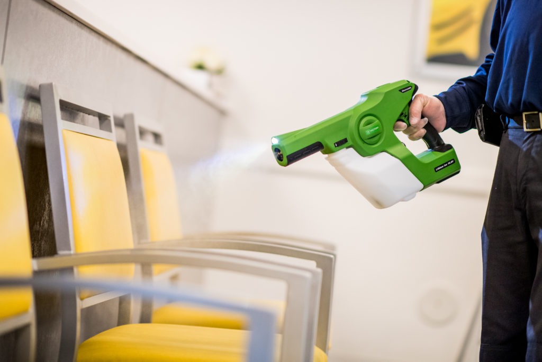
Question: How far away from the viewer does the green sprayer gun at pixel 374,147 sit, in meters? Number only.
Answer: 1.640

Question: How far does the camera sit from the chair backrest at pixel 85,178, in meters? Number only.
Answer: 1.624

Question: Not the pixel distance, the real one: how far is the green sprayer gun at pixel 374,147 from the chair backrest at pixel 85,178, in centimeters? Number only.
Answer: 60.0

